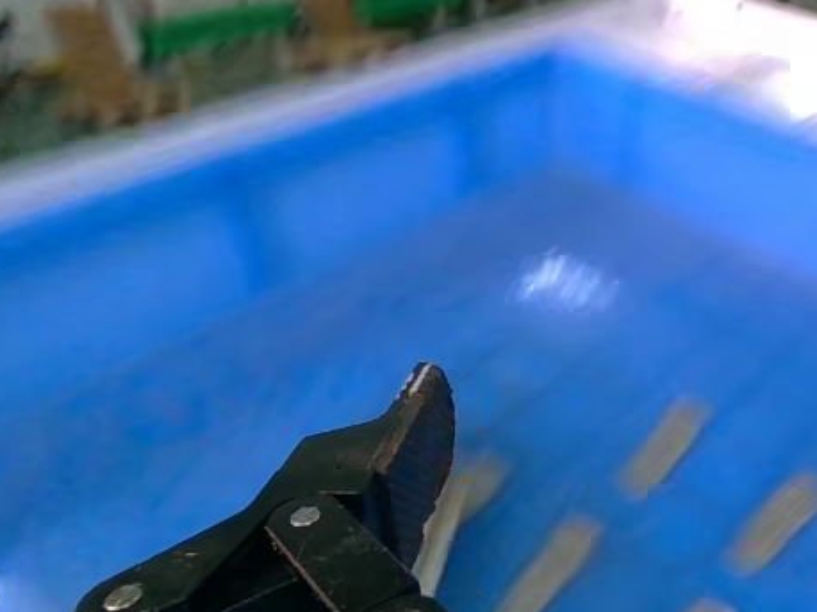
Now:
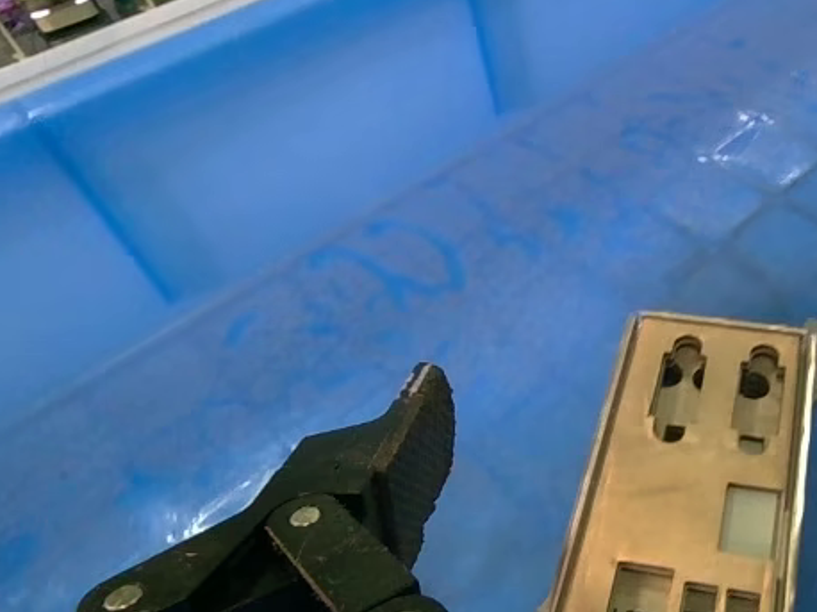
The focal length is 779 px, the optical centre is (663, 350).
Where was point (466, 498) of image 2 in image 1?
hidden
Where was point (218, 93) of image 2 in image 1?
[4, 270]
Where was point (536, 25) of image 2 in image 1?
[299, 221]
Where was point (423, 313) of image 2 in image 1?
[170, 445]
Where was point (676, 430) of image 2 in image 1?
hidden
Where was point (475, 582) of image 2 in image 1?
out of view
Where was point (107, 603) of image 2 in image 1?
on the gripper
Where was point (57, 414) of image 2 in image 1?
out of view
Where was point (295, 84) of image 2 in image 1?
[76, 264]
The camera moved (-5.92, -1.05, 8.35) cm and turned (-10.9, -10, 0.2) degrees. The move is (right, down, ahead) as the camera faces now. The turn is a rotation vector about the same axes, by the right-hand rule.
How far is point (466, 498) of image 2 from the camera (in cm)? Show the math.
In image 1: hidden, so can't triangulate
Estimated depth ≈ 19.7 cm
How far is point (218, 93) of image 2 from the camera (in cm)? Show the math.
In image 1: (4, 270)
Lens distortion: too large to triangulate
Estimated depth ≈ 21.5 cm
